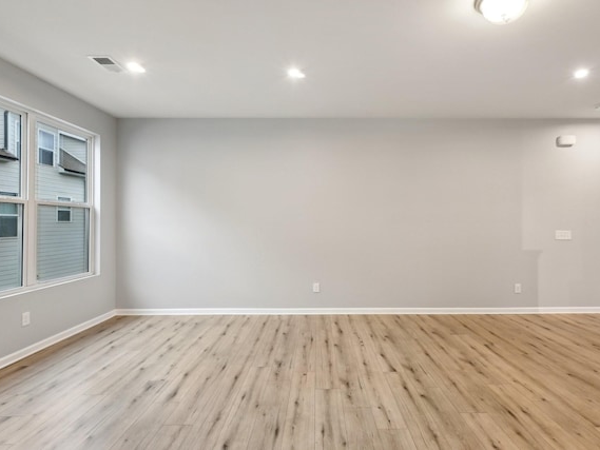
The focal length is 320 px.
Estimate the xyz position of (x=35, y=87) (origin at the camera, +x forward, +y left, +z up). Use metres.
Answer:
(3.28, 2.61, 1.36)

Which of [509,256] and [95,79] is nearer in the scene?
[95,79]

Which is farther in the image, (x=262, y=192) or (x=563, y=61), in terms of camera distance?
(x=262, y=192)

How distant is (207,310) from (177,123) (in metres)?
2.64

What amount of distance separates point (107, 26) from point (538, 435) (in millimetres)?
3976

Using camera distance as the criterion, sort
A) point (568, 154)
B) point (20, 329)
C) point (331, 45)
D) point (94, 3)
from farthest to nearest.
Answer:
point (568, 154) > point (20, 329) > point (331, 45) > point (94, 3)

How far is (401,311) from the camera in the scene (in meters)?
4.35

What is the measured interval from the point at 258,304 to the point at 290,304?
1.45 feet

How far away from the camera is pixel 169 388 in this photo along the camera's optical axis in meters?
2.49

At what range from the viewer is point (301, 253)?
14.6 feet

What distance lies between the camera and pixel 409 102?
12.4 ft

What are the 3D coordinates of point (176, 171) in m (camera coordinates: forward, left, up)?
(4.53, 1.71, 0.75)

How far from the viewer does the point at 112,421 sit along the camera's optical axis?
6.90 ft

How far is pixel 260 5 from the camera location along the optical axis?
2125mm

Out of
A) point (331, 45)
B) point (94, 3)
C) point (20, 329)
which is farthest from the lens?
point (20, 329)

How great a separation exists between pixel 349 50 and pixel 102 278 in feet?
13.3

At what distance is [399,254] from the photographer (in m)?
4.39

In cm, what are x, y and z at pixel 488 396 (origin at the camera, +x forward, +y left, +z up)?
(225, -138, -125)

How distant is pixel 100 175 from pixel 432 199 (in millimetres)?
4488

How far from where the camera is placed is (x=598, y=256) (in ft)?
14.0

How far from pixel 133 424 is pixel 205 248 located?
8.60 ft

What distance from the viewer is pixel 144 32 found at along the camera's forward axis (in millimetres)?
2464

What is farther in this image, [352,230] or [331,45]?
[352,230]
